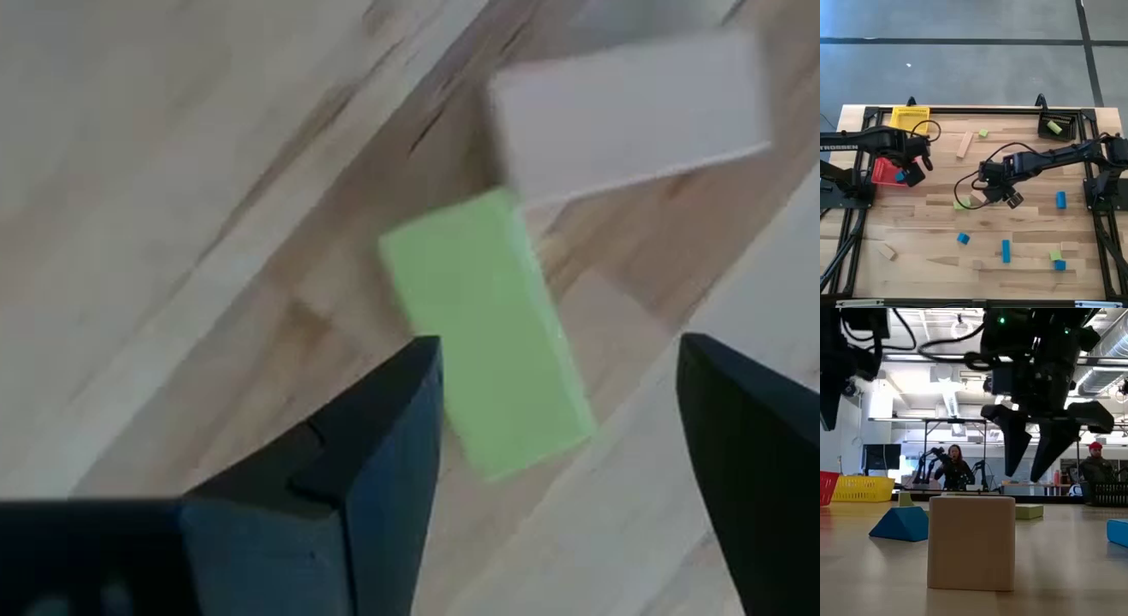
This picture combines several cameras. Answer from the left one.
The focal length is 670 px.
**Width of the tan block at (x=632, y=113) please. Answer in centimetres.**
3.2 cm

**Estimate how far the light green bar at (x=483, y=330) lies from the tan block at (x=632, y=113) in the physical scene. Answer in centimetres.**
6.1 cm

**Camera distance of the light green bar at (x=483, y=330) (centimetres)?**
15.5 cm

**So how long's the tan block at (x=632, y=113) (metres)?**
0.069 m

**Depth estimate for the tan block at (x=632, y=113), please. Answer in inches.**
6.1 in

